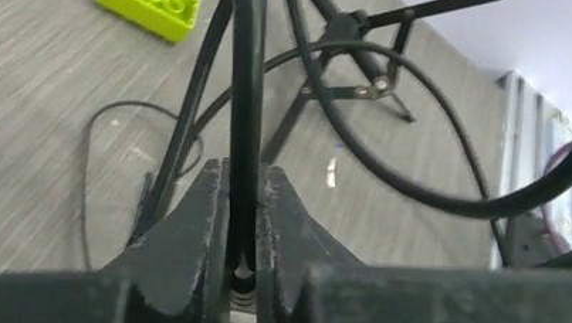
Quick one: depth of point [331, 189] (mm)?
about 440 millimeters
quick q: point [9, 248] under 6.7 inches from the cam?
no
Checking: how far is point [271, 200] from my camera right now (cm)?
about 11 centimeters
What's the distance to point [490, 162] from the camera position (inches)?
about 23 inches
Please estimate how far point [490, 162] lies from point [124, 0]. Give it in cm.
about 37 centimeters
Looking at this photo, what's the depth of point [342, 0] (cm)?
about 58 centimeters
